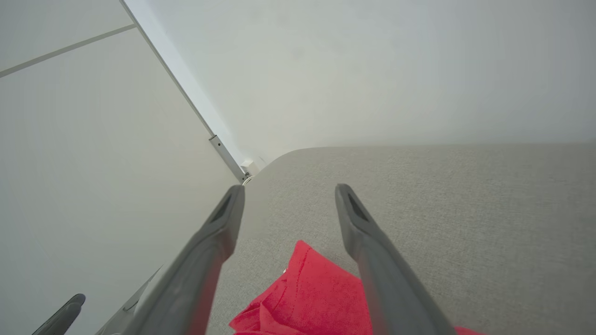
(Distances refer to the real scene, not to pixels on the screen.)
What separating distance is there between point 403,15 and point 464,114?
0.651 ft

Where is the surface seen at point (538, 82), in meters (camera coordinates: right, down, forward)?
(0.339, -0.120, 0.304)

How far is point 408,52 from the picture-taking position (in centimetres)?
39.7

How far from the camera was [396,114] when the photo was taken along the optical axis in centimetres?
48.1

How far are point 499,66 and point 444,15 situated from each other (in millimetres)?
111

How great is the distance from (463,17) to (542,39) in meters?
0.103

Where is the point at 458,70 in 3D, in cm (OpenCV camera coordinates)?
(26.1, -15.6, 36.2)

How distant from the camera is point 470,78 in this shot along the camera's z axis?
1.171 feet

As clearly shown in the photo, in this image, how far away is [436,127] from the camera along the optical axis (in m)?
0.440

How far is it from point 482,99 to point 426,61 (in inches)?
4.31

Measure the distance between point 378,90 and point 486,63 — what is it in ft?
0.609

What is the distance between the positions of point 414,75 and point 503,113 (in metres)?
0.153

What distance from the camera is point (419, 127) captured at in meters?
0.463

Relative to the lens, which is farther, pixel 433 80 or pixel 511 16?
pixel 433 80

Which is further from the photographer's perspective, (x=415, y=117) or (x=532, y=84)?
(x=415, y=117)

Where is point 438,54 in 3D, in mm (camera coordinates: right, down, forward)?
(232, -185, 367)

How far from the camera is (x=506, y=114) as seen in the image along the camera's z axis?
35.2cm

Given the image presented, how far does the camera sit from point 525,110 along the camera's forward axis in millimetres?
331

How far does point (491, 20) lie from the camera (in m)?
0.299

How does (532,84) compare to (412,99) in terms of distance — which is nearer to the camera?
(532,84)

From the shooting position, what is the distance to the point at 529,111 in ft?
1.079
